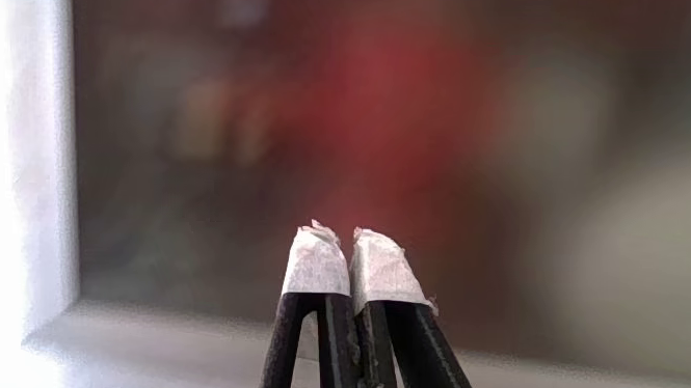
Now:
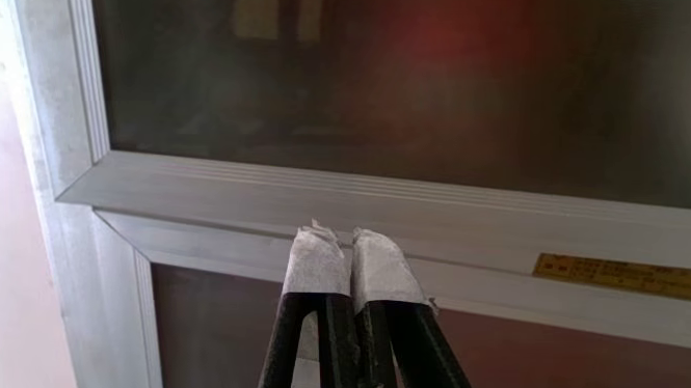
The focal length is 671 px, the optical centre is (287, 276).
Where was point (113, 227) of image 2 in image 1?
[74, 371]
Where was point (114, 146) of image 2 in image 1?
[83, 295]
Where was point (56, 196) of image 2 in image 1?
[23, 339]
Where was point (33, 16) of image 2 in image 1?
[24, 194]
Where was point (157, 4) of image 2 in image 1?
[131, 192]
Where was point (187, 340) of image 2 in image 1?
out of view
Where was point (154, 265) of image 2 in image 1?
out of view
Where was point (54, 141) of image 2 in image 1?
[28, 293]
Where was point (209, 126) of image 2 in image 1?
[167, 288]
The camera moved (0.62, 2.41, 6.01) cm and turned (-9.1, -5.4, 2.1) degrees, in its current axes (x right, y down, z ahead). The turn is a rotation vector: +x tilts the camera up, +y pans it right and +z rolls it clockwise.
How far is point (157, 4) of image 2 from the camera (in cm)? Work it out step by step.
In image 1: (131, 192)
Lens distortion: small
Without the rotation = (131, 192) rotated by (9.1, 5.4, -2.1) degrees = (188, 88)
Shift in y = 88 - 4 = 84 px
Pixels from centre = 88 - 276 = -188 px
Depth = (focal length * move down - pixels from centre * move ahead) / shift = (671 * 2.41 - (-188) * 6.01) / 84 = (1617.11 - (-1129.88)) / 84 = 2746.99 / 84 = 32.7 cm
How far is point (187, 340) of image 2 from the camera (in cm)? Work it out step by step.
In image 1: out of view, so can't triangulate
Estimated depth ≈ 46.2 cm
